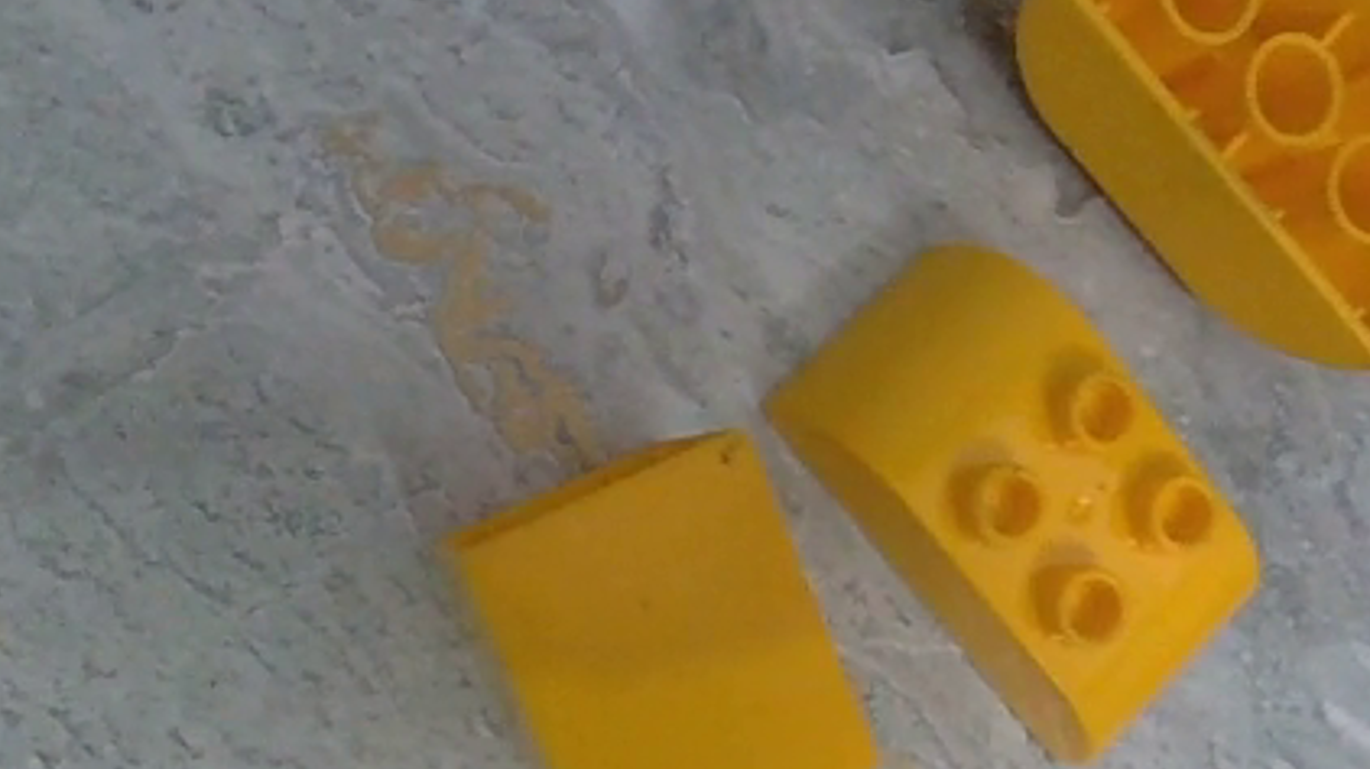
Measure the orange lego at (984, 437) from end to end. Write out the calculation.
Actual size ≈ 5.9 cm
Edge pixels: (872, 302), (1177, 668)
Size in the image = √((1177 - 872)² + (668 - 302)²) = 476 px
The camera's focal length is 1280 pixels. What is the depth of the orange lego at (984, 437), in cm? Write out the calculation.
Depth = focal length · actual size / size in the image = 1280 · 5.9 / 476 = 15.9 cm
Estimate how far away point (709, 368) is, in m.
0.159
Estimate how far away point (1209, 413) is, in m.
0.174
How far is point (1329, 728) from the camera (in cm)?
18.0
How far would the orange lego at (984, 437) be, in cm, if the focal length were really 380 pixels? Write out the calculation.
Depth = focal length · actual size / size in the image = 380 · 5.9 / 476 = 4.7 cm
